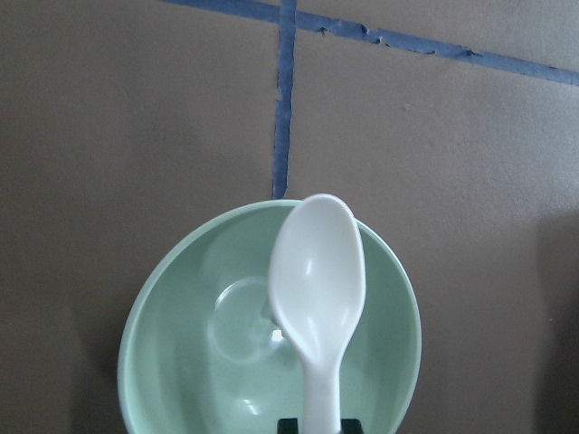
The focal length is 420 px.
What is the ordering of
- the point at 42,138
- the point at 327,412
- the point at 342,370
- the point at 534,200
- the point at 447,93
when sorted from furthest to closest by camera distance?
the point at 534,200
the point at 447,93
the point at 342,370
the point at 42,138
the point at 327,412

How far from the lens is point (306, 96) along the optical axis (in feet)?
0.79

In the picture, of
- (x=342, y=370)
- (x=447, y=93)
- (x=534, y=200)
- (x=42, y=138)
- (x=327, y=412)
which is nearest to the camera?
(x=327, y=412)

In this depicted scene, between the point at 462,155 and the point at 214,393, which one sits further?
the point at 462,155

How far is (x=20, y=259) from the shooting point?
0.637 feet

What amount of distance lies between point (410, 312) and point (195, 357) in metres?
0.10

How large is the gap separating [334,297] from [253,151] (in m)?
0.10

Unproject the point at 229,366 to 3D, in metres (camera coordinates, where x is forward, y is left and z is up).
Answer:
(0.211, 0.030, -0.074)

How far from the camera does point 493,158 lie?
287 mm

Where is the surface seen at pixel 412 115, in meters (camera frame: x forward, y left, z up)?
(0.264, -0.077, 0.065)

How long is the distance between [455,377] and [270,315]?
0.479ft

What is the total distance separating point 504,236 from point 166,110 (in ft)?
0.77

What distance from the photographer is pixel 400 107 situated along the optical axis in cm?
26.1

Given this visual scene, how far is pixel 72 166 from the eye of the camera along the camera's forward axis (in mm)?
201

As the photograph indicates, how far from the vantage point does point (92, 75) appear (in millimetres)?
204

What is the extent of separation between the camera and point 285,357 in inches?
8.74

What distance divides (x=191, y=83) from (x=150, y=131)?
33 mm

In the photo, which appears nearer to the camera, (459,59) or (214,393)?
(214,393)

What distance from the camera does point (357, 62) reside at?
9.88 inches

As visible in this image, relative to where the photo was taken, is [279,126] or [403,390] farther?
[279,126]

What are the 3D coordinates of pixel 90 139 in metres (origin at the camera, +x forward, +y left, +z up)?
(0.204, 0.096, 0.039)

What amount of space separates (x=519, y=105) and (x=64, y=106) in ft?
0.94

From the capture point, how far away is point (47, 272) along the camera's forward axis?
0.649 feet
